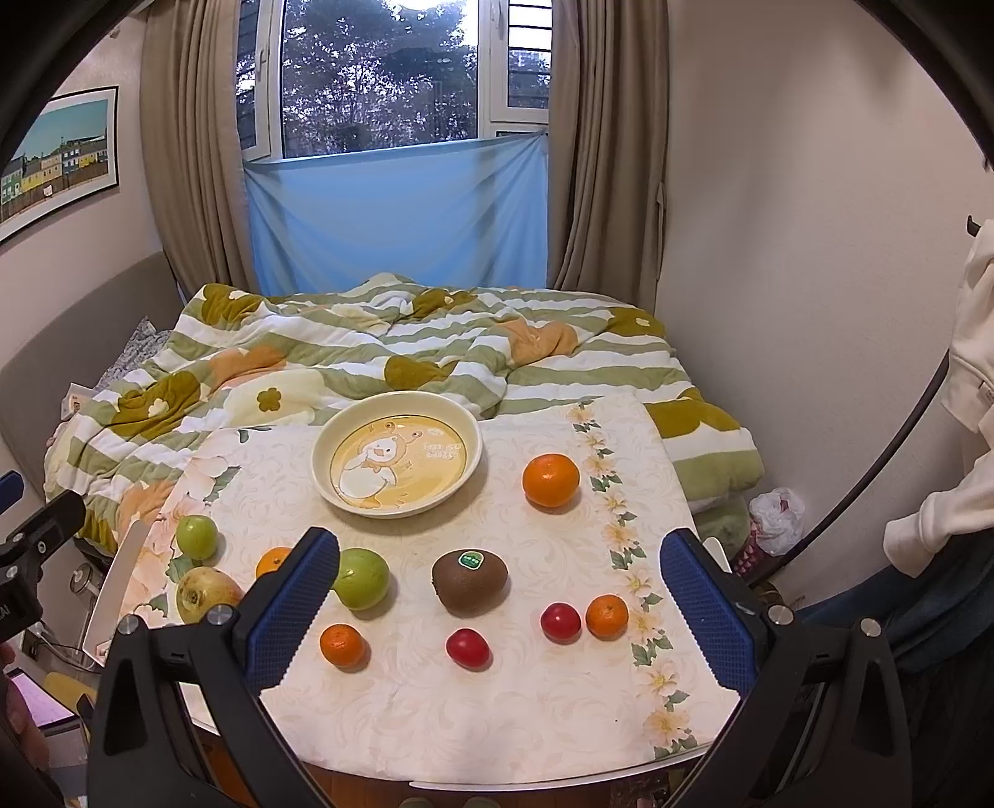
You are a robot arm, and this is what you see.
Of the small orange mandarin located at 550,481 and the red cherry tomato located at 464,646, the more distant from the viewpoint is the small orange mandarin.
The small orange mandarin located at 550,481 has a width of fifty-eight millimetres.
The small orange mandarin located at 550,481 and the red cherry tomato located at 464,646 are one hundred eighty-one millimetres apart.
